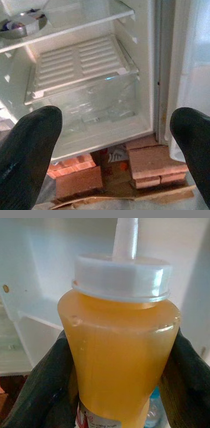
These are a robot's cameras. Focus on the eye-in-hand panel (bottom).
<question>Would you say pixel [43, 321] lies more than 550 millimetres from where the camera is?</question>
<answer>No</answer>
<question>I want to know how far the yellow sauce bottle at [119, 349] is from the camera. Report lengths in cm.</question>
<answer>5.6 centimetres</answer>
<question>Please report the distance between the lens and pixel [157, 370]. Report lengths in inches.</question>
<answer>2.6 inches</answer>
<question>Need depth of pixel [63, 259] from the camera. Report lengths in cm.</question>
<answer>29.2 centimetres</answer>
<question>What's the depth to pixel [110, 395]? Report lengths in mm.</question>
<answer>67 millimetres</answer>
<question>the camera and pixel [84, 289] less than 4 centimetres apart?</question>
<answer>No</answer>
